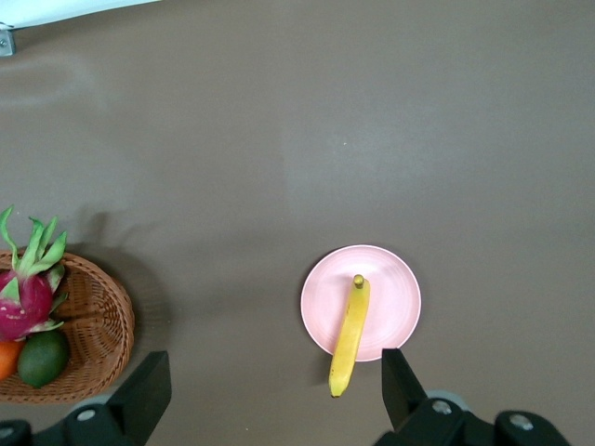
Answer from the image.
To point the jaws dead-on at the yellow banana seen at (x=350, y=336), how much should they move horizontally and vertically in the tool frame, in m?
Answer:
0.094 right / 0.163 down
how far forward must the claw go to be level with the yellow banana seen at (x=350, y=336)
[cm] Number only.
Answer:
38.6
